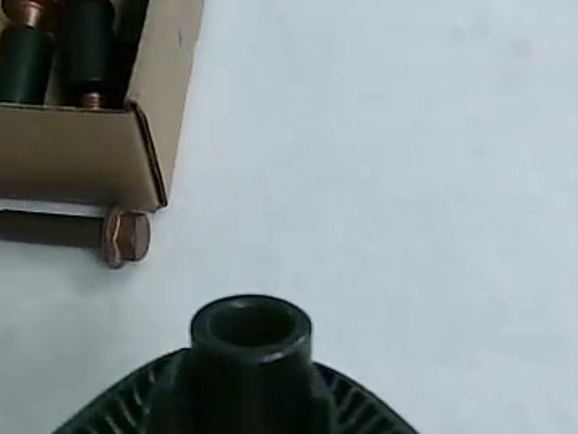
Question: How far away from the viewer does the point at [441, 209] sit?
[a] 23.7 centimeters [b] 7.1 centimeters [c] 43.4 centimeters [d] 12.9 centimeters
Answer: a

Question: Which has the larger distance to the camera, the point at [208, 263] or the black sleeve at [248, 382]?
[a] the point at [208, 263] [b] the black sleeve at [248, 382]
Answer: a

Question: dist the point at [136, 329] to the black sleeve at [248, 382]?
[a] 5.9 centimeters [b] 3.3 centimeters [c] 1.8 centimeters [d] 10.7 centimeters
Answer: d

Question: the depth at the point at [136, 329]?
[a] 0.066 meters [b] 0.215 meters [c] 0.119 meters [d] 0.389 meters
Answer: b

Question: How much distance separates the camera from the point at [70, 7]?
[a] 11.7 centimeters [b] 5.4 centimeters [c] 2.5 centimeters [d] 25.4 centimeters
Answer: d

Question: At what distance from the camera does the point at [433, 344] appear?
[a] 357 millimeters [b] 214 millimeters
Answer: b

